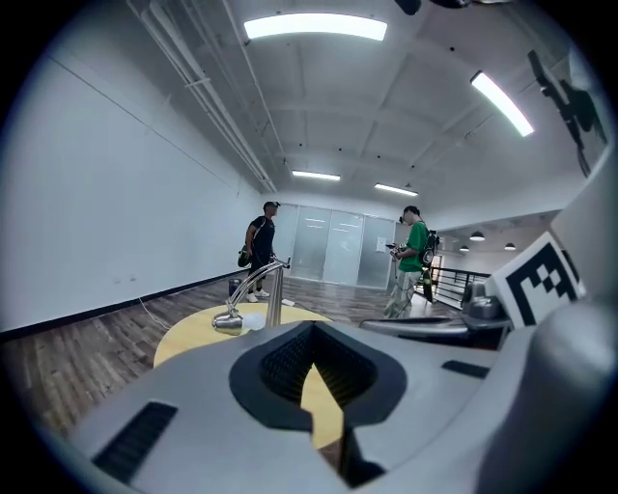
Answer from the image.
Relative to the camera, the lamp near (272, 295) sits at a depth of 0.35 m.
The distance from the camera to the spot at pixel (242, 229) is 4.11 m.
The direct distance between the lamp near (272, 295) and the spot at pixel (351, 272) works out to 4.69 m.
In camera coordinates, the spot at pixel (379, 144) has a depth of 3.16 m.
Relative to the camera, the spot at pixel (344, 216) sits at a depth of 4.87 m.
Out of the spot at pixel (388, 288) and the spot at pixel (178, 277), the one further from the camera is the spot at pixel (388, 288).
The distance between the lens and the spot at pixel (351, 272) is 4.76 m.
